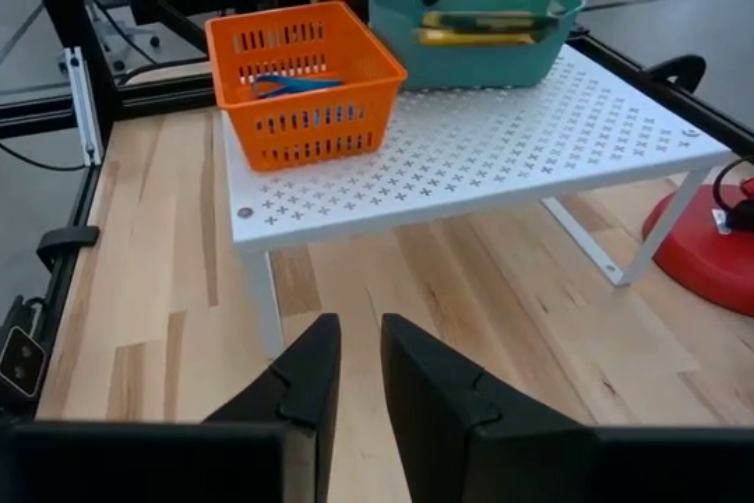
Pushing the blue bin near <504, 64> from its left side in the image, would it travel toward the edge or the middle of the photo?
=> the edge
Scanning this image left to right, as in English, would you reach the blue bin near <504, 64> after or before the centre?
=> after
